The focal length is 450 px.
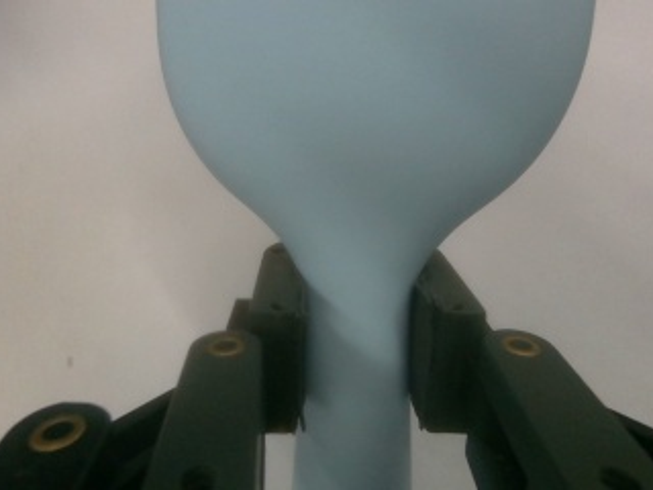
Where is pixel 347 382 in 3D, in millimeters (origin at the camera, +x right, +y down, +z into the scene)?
(4, 25, 82)

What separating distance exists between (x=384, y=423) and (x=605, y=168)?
17.6 centimetres

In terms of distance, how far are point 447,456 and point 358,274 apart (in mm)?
101

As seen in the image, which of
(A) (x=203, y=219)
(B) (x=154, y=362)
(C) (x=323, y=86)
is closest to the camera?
(C) (x=323, y=86)

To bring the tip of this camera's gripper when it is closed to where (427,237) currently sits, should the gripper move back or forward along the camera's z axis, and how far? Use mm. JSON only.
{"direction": "back", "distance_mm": 33}

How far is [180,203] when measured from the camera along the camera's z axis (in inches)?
8.55

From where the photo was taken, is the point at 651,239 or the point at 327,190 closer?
the point at 327,190

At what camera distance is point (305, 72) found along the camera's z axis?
0.067 meters

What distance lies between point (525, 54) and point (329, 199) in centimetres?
3.7

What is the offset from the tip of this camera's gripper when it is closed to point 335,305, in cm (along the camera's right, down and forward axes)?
(-0.3, 0.4, -3.2)

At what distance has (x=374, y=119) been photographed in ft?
0.228

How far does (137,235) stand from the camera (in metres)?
0.210

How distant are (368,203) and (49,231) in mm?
204

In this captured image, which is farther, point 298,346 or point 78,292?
point 78,292

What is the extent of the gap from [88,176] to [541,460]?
246 mm

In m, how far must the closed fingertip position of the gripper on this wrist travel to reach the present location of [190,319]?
0.099

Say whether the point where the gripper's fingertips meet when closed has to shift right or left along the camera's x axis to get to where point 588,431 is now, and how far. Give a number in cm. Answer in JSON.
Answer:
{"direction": "right", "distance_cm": 2.6}

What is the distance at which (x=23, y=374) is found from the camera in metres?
0.181

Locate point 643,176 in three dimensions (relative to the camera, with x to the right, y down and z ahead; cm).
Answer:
(13.7, -3.0, 19.6)

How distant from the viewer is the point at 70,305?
0.640 feet

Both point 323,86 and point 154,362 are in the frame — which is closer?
point 323,86

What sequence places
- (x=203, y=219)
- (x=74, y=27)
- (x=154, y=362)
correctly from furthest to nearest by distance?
(x=74, y=27), (x=203, y=219), (x=154, y=362)

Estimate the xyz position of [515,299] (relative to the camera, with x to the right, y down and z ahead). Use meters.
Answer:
(0.073, 0.021, 0.175)

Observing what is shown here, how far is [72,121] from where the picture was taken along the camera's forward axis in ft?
0.843

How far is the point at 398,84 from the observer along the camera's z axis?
2.65 inches

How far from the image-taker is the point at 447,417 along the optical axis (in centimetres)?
7.7

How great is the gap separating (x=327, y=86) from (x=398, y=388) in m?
0.055
